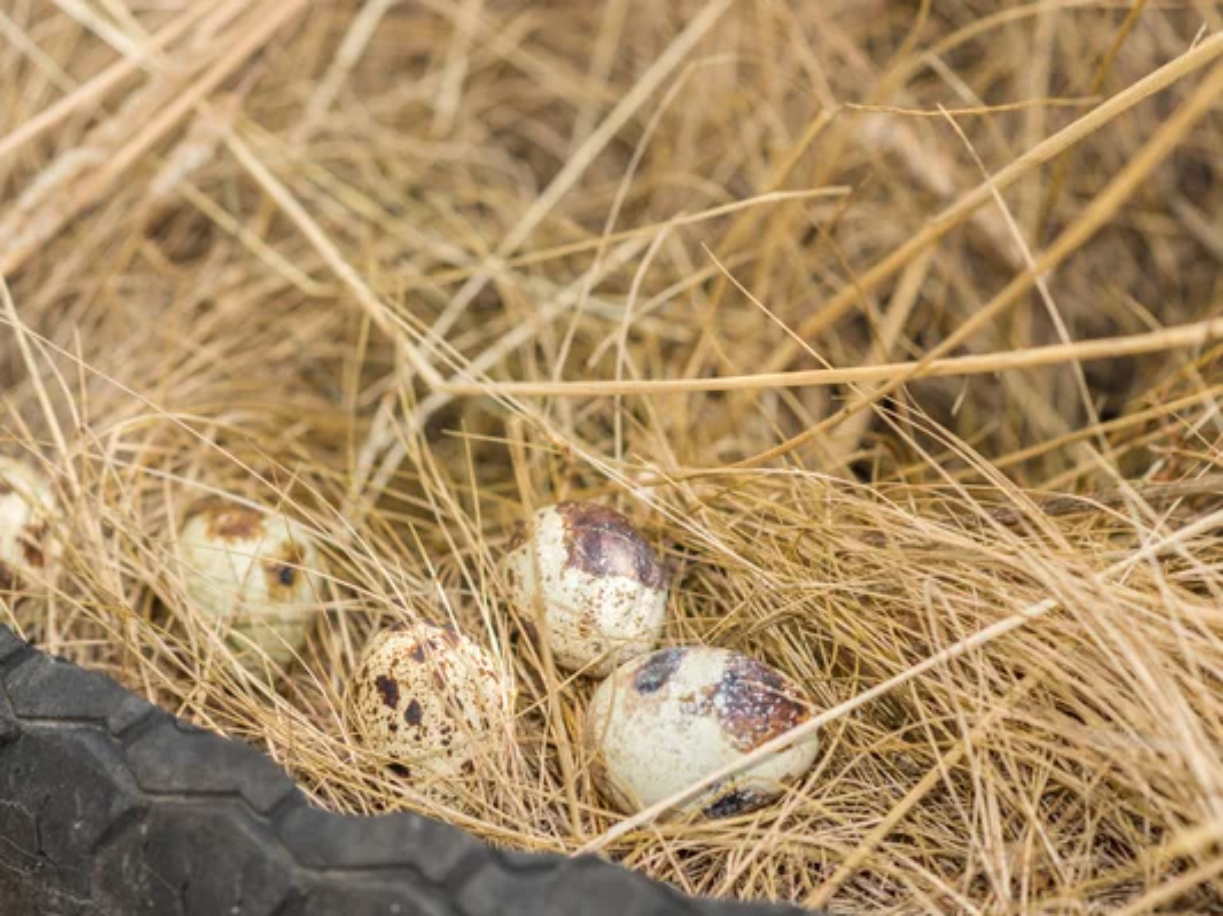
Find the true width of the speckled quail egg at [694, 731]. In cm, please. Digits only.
2.2
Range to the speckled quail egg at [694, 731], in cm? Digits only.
28.6
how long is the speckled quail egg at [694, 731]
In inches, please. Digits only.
1.3
